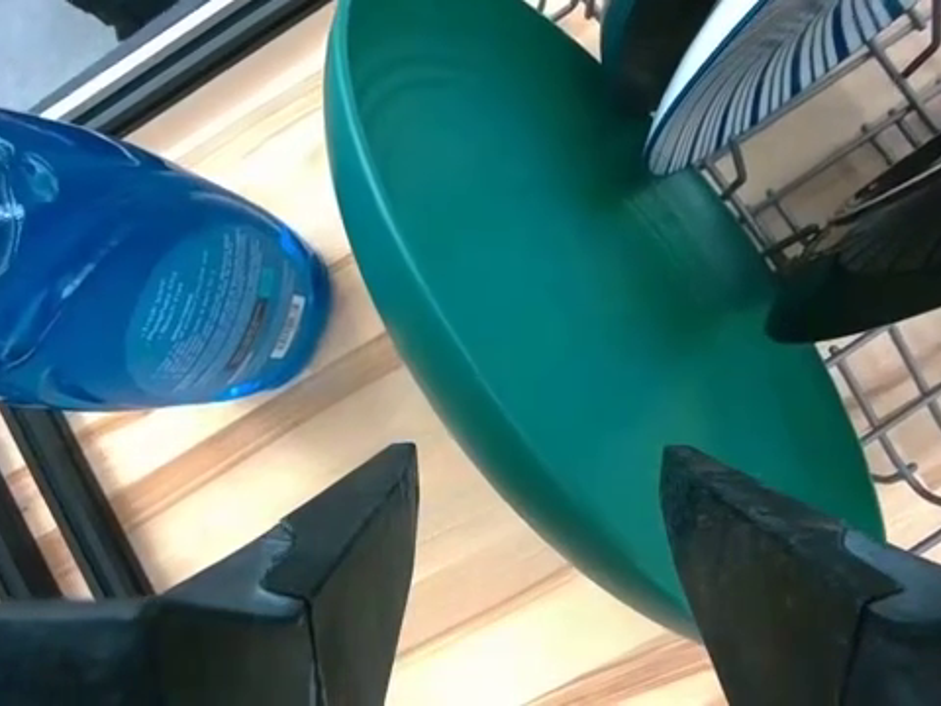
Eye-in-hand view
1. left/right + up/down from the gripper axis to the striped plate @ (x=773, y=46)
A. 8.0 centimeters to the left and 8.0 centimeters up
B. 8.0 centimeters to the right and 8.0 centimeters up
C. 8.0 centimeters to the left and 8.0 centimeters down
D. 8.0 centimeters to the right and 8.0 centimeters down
B
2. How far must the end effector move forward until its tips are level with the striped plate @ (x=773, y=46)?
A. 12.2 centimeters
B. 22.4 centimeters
A
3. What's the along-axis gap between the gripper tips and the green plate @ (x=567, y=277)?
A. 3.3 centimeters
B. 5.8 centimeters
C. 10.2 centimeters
C
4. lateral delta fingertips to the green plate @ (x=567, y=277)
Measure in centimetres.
1.6 centimeters to the right
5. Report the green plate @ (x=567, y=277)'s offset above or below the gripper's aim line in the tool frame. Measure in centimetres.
1.1 centimeters up
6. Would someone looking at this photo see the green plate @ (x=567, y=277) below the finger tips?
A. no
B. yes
A
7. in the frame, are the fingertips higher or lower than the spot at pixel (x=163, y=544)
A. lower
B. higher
B
